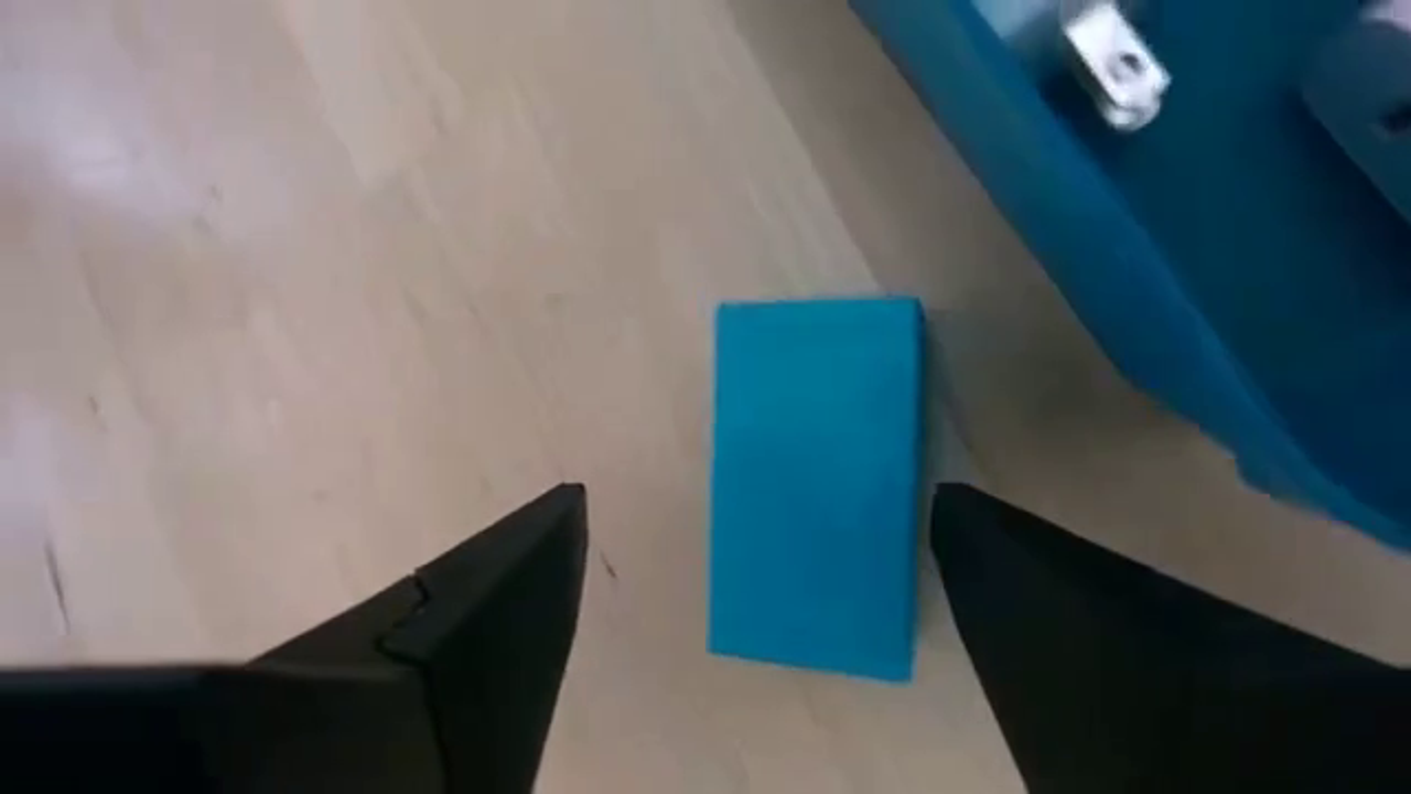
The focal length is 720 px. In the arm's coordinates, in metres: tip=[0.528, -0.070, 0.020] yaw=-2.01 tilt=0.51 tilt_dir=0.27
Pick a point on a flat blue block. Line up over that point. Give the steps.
Flat blue block: pixel (816, 486)
Spot straight below the gripper: (782, 507)
Gap right in the picture ≈ 0.006 m
Gap up in the picture ≈ 0.004 m
Picture right, in the arm's axes = (cos(yaw), sin(yaw)) = (cos(-2.01), sin(-2.01)) = (-0.425, -0.905)
Picture up, in the arm's axes = (-sin(yaw), cos(yaw)) = (0.905, -0.425)
Move = gap right * picture right + gap up * picture up = 0.006 * (-0.425, -0.905) + 0.004 * (0.905, -0.425) = (0.001, -0.007) m
Goal = tip + move = (0.528, -0.070) + (0.001, -0.007) = (0.529, -0.077) m
Length of the move = sqrt(0.001^2 + (-0.007)^2) = 0.007 m
Lined up before the move (within 0.02 m)? 0.007 < 0.02, so yes
